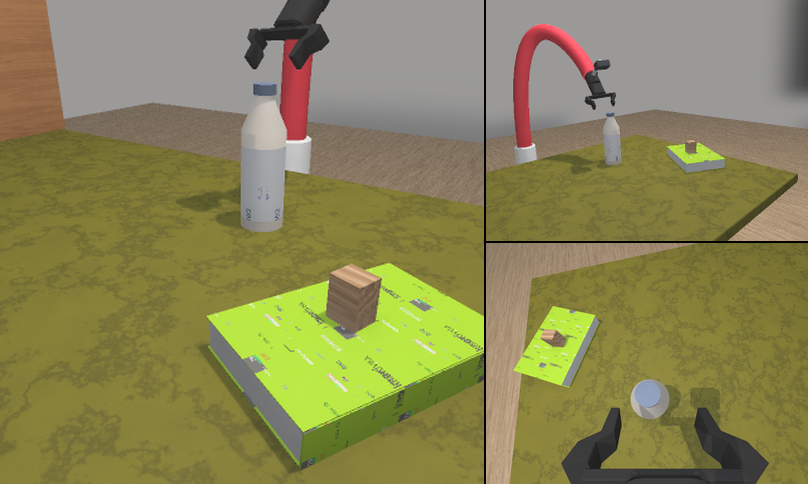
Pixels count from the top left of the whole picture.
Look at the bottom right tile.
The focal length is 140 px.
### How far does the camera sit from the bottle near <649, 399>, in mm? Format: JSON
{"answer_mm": 155}

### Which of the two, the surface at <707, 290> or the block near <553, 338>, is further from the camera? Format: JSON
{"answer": "surface at <707, 290>"}

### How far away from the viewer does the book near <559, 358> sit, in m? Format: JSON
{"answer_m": 0.360}

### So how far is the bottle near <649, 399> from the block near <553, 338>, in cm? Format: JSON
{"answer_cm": 30.9}

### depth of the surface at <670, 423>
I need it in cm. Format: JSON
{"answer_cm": 32.2}

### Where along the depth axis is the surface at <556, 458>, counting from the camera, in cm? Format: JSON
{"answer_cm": 31.4}

